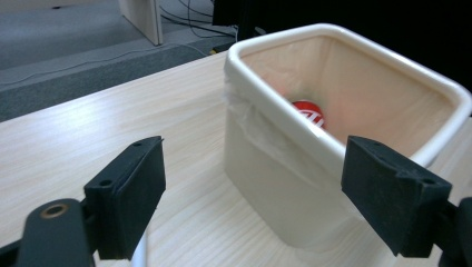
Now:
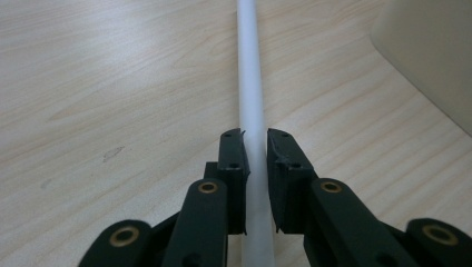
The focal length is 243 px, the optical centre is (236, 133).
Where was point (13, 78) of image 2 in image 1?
out of view
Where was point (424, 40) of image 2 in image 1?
[236, 173]
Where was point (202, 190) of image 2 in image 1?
on the gripper
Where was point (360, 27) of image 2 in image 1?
[218, 157]
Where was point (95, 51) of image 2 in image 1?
[52, 188]
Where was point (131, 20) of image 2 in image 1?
[78, 163]
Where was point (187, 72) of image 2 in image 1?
hidden
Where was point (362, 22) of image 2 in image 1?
[219, 153]
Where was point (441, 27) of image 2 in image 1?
[238, 170]
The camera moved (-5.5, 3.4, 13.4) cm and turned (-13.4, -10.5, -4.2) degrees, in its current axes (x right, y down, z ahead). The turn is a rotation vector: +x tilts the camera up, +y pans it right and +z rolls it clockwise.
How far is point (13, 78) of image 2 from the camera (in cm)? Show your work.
In image 1: out of view, so can't triangulate
Estimated depth ≈ 14.3 cm
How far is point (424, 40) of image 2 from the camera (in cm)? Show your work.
In image 1: (236, 173)
Lens distortion: small
Corrected for the turn = (236, 173) rotated by (13.4, 10.5, 4.2) degrees = (280, 117)
Shift in x = 280 − 424 = -144 px
Pixels from centre = 280 − 236 = 44 px
Depth = (focal length × move right − pixels from centre × move ahead) ÷ shift = (243 × (-5.5) − 44 × 13.4) ÷ (-144) = (-1336.5 − 589.6) ÷ (-144) = -1926.1 ÷ (-144) = 13.4 cm
